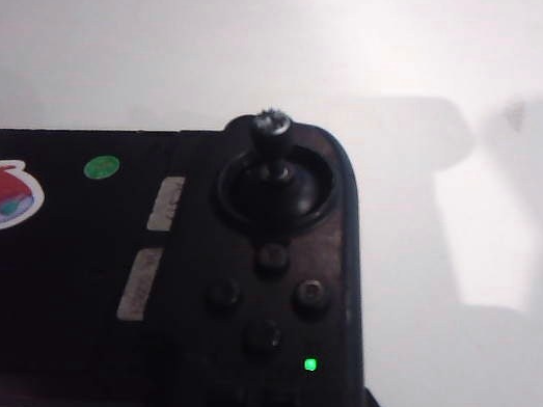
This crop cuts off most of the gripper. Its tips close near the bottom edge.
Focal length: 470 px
### For the fingers to point straight at the cartoon sticker at x=3, y=195, how much horizontal and vertical travel is needed?
left by 7.7 cm, up by 1.5 cm

### Would the gripper still be short of the cartoon sticker at x=3, y=195 after advancing 8 cm in the direction it points? Reply YES or NO.
NO

